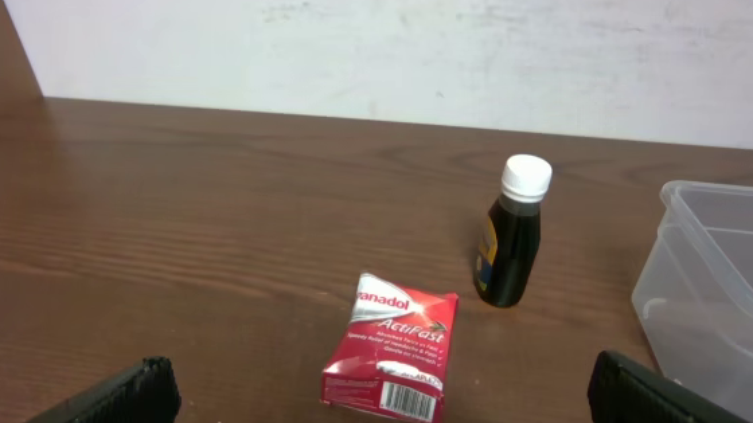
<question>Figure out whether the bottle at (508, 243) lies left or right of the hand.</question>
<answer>The bottle at (508, 243)? right.</answer>
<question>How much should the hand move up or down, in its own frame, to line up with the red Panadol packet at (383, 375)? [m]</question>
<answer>It's 0.110 m down in the gripper's frame.</answer>
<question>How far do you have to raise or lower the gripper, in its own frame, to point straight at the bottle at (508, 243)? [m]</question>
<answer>You'd move 0.069 m down.</answer>
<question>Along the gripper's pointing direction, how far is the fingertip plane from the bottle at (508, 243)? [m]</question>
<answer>About 0.186 m, forward only.</answer>
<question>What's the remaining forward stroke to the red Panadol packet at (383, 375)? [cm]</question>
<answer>10.9 cm along the approach axis.</answer>
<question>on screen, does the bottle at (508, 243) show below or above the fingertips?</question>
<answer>The bottle at (508, 243) appears above the fingertips in the photo.</answer>
